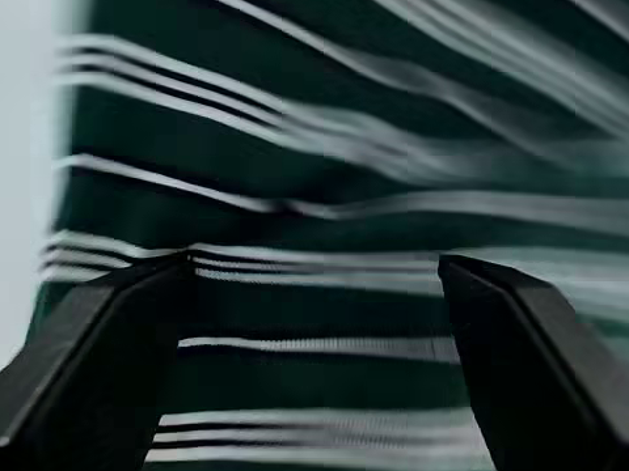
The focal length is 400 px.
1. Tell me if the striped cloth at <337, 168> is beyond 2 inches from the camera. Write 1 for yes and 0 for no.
1
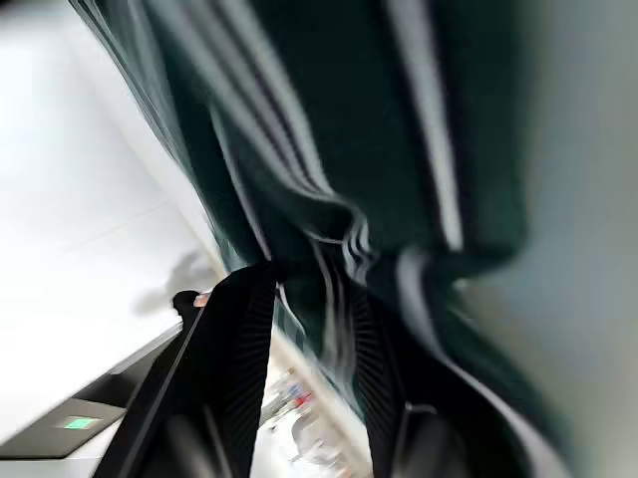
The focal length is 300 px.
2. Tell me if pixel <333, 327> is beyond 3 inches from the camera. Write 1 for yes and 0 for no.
1
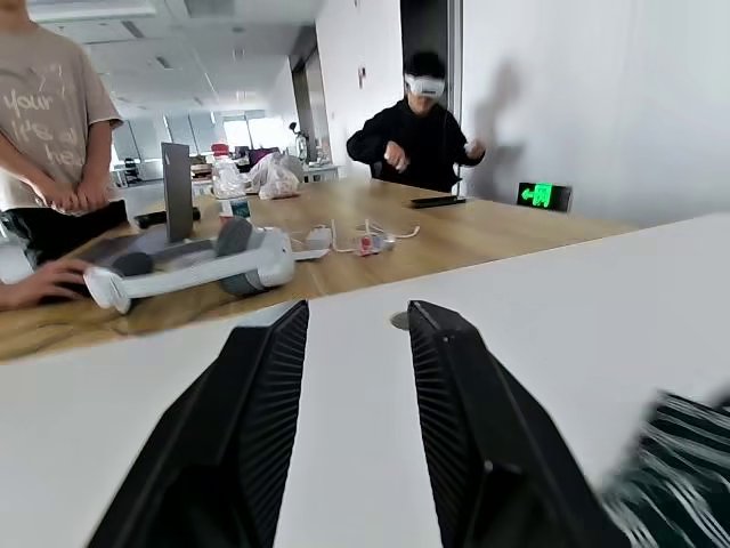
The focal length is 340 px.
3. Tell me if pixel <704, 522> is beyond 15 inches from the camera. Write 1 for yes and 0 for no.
0
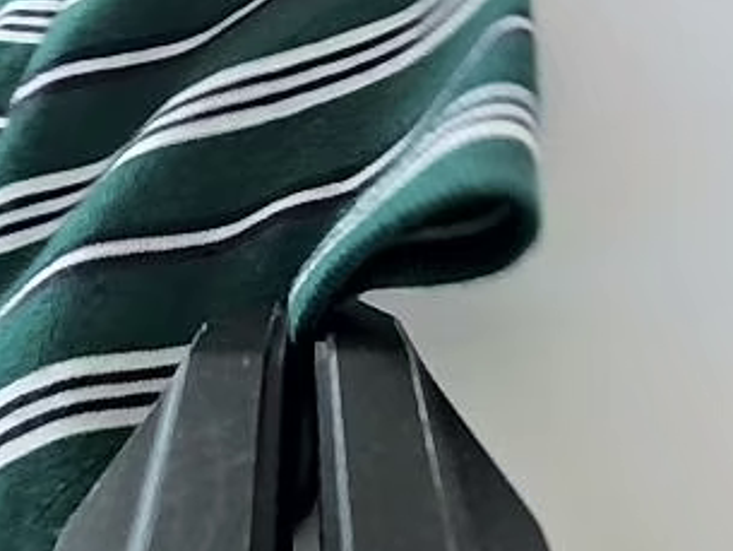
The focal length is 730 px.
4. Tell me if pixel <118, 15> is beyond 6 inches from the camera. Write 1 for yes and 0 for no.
0
